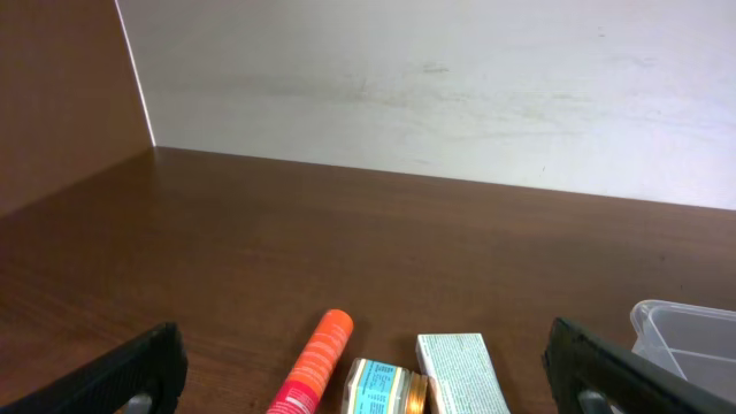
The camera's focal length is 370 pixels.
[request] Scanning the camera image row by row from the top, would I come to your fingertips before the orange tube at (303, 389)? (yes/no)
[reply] Yes.
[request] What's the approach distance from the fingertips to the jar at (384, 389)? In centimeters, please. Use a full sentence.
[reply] In the gripper's forward direction, the gap from the tips to the jar at (384, 389) measures 9.2 cm.
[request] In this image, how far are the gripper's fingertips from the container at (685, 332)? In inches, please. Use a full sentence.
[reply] The Euclidean distance from the gripper fingertips to the container at (685, 332) is 12.0 in.
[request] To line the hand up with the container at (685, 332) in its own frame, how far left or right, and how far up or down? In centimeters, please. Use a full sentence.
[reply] To line the gripper up with the container at (685, 332) in its own frame, it should move 23.8 cm right and 13.4 cm down.
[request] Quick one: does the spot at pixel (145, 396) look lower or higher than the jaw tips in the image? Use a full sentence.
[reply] In the image, the spot at pixel (145, 396) appears lower than the jaw tips.
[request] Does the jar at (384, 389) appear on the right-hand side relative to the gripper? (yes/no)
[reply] yes
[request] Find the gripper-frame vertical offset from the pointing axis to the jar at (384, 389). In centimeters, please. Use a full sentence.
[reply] For the arm to point straight at the jar at (384, 389), its up/down shift in the gripper frame is 13.7 cm down.
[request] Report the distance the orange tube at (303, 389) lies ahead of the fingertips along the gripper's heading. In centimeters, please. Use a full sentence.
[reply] Depth-wise, along the approach, the orange tube at (303, 389) lies in front of the fingers by 9.6 cm.
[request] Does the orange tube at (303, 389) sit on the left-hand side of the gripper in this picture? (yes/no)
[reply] yes
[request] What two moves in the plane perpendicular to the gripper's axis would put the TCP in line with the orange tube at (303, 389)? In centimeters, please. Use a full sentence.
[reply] In the tool frame, pointing the fingers straight at the orange tube at (303, 389) calls for a shift of 4.3 cm left and 14.2 cm down.
